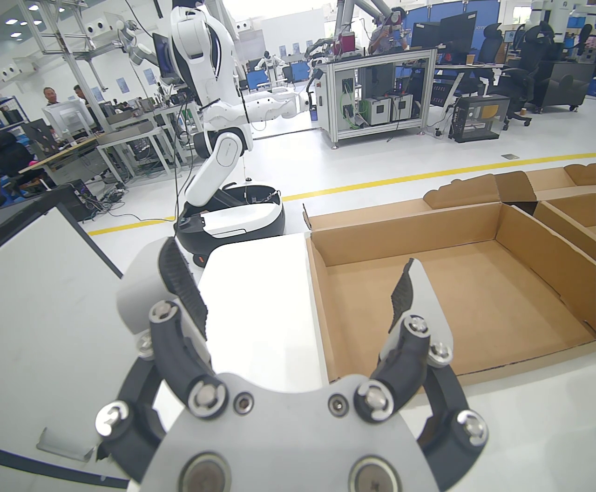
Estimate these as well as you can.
Depth reading at the surface at (325,156)? Give it in m. -> ~2.7m
How much distance separates the camera from the surface at (369,63)? Give it in m. -> ~2.4m
What's the additional depth of the surface at (158,108) compared with the surface at (401,30)? Give it in m. -> ~0.6m
Please report the distance between the lens and the surface at (328,175). Give it in m. -> ~2.3m
Could you tell me how far apart the surface at (401,30) and the surface at (369,63) really are? Give it in m. -> ~0.8m
distance from the surface at (328,175) to the surface at (325,156)? Give it in m. -> ~0.5m
